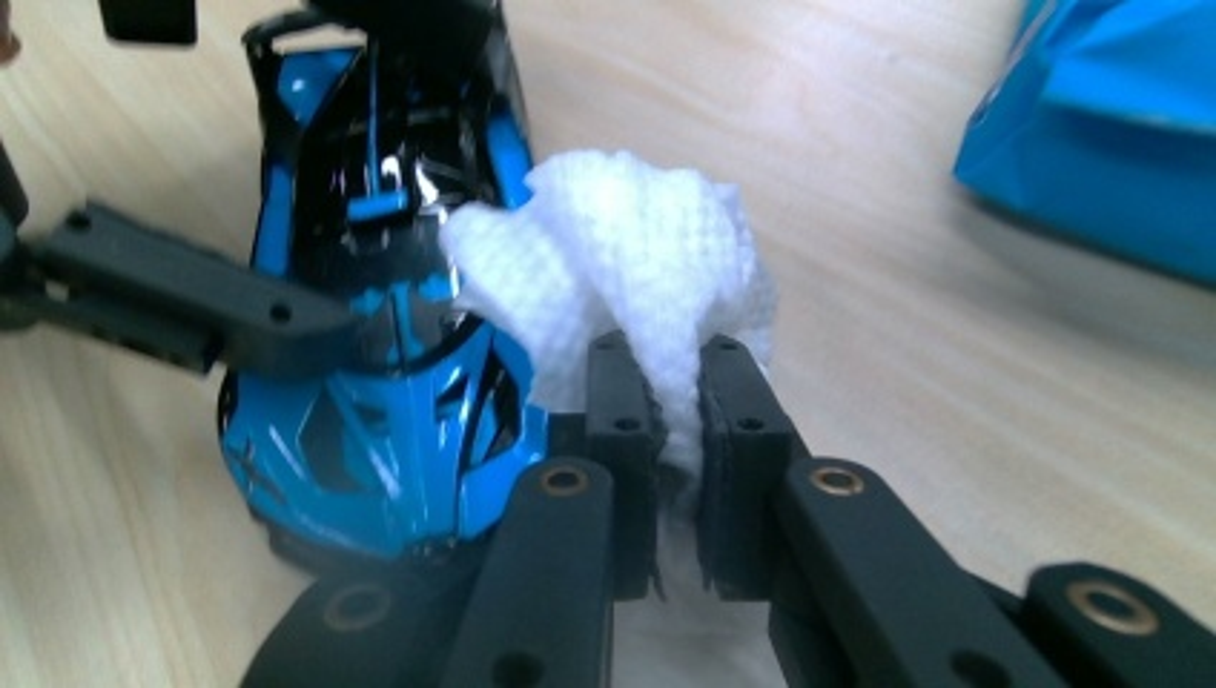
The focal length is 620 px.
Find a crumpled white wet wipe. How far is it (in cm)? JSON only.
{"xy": [632, 265], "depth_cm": 8.7}
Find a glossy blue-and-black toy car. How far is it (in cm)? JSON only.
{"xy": [380, 308], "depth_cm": 11.5}
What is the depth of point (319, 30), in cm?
17.3
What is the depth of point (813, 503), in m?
0.065
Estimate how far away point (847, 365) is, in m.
0.131
